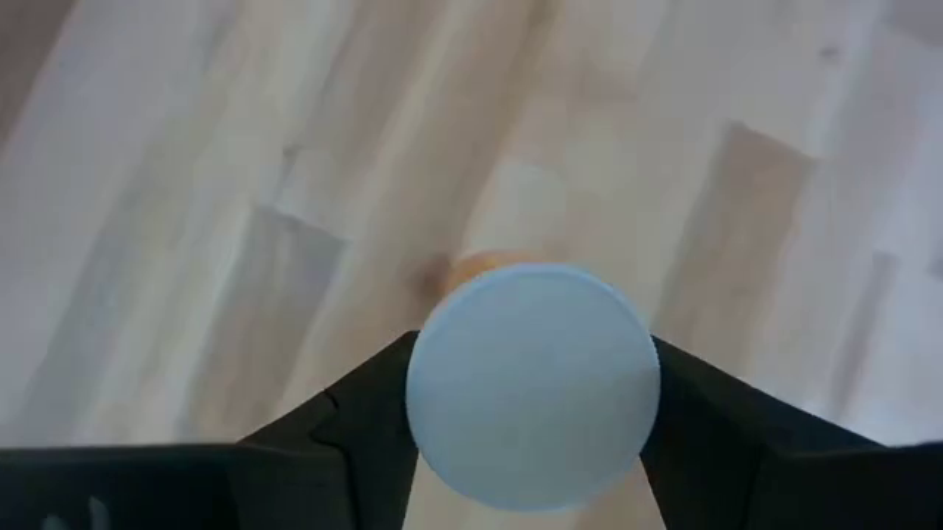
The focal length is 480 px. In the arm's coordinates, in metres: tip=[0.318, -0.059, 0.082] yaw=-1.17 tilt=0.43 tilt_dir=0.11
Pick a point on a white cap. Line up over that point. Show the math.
White cap: at (535, 377)
Where the gripper would land: (520, 352)
Gap right in the picture ≈ -0.003 m
Gap up in the picture ≈ -0.002 m
Picture right, in the arm's axes = (cos(yaw), sin(yaw)) = (cos(-1.17), sin(-1.17)) = (0.390, -0.921)
Picture up, in the arm's axes = (-sin(yaw), cos(yaw)) = (0.921, 0.390)
Move = gap right × picture right + gap up × picture up = -0.003 × (0.390, -0.921) + (-0.002) × (0.921, 0.390) = (-0.003, 0.002) m
New position = tip + move = (0.318, -0.059) + (-0.003, 0.002) = (0.315, -0.057) m
Distance to move = √((-0.003)² + 0.002²) = 0.004 m
Lined up to begin with (within 0.02 m)? 0.004 < 0.02, so yes
